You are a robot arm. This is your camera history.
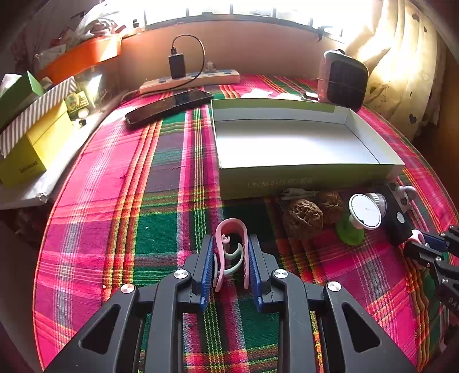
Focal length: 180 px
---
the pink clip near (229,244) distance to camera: 0.116 m
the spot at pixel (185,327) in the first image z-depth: 0.088 m
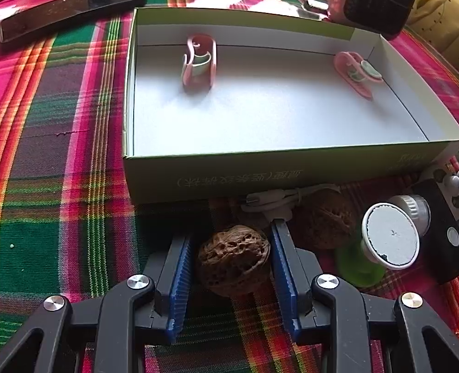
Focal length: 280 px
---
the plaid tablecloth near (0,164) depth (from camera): 0.125 m
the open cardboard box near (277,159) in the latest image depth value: 0.121 m
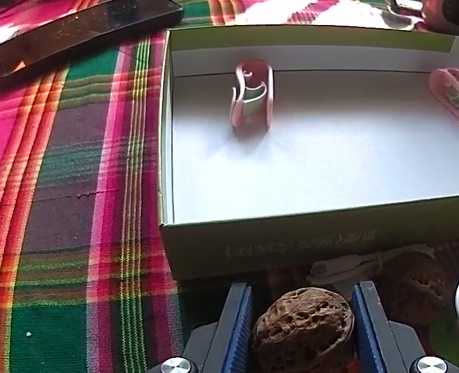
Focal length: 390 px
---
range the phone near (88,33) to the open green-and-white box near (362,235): 0.249 m
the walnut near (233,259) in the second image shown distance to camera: 0.100 m
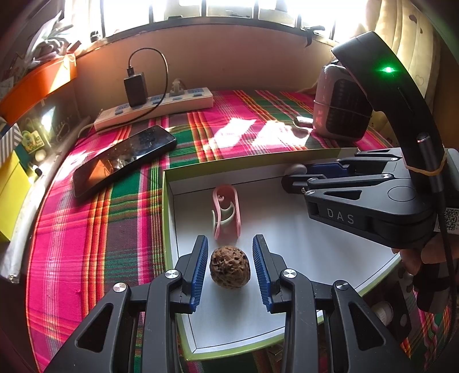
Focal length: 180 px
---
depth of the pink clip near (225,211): 0.146 m
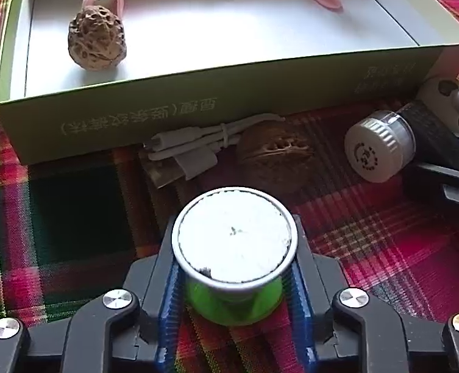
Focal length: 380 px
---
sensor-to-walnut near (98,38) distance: 0.143 m
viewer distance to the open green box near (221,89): 0.133 m
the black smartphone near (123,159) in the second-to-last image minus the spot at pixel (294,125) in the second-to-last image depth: -0.089 m
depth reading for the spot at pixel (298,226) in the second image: 0.135 m
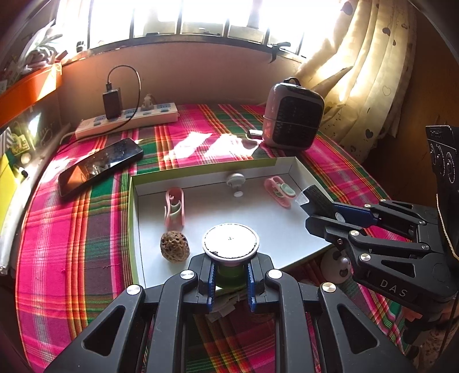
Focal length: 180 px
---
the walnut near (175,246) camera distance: 0.144 m
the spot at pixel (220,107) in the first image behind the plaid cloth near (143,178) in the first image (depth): 0.050 m
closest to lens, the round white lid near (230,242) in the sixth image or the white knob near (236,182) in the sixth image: the round white lid
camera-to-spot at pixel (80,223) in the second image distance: 0.121 m
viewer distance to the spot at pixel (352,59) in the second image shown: 0.210 m
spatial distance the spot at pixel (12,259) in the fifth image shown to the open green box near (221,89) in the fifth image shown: 0.099 m
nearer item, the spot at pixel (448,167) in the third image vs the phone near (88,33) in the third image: the spot at pixel (448,167) in the third image
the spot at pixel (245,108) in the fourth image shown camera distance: 0.323 m
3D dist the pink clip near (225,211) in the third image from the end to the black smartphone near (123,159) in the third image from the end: 0.156 m
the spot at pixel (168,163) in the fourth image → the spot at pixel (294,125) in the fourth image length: 0.224 m
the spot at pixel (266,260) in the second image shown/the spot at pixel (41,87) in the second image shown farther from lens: the spot at pixel (41,87) in the second image shown
